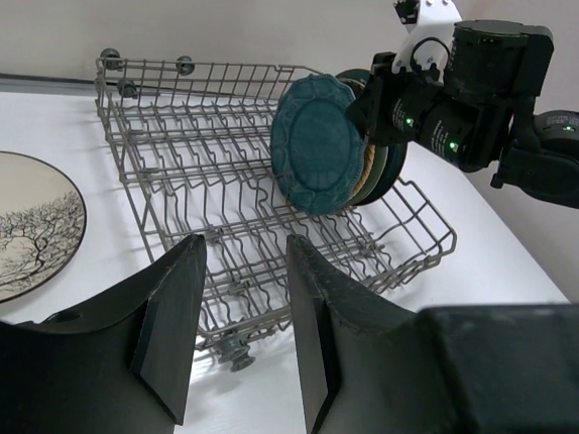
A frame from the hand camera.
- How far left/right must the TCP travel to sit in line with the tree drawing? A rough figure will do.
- left by 10 inches
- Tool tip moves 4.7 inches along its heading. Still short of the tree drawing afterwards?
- yep
